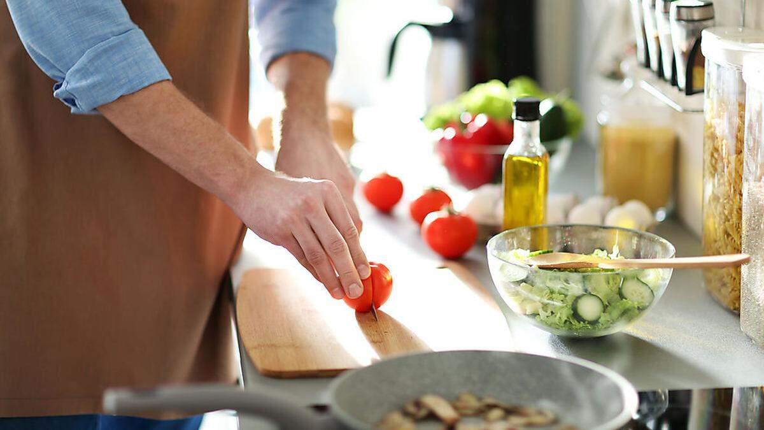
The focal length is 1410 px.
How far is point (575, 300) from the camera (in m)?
1.495
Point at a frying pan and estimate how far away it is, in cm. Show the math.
Pixel: (412, 381)
Endpoints: (103, 401), (630, 385)
Size in the image = sqrt((630 - 103)^2 + (401 - 385)^2) = 527 px
Actual size ≈ 48.0 cm
Depth = focal length * actual size / size in the image = 1410 * 48.0 / 527 = 128.4 cm
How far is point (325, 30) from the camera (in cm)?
195.7
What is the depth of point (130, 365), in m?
1.799
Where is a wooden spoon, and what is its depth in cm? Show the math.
Pixel: (634, 263)
Endpoints: (526, 262), (749, 260)
Size in the image = sqrt((749 - 526)^2 + (262 - 260)^2) = 223 px
Actual size ≈ 23.8 cm
Depth = focal length * actual size / size in the image = 1410 * 23.8 / 223 = 150.5 cm
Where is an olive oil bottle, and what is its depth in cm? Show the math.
Pixel: (524, 169)
Endpoints: (522, 225), (530, 97)
Size in the image = sqrt((530 - 522)^2 + (225 - 97)^2) = 128 px
Actual size ≈ 16.2 cm
Depth = focal length * actual size / size in the image = 1410 * 16.2 / 128 = 178.5 cm
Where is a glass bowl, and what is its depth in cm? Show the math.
Pixel: (578, 287)
Endpoints: (491, 273), (667, 282)
Size in the image = sqrt((667 - 491)^2 + (282 - 273)^2) = 176 px
Actual size ≈ 18.9 cm
Depth = focal length * actual size / size in the image = 1410 * 18.9 / 176 = 151.4 cm
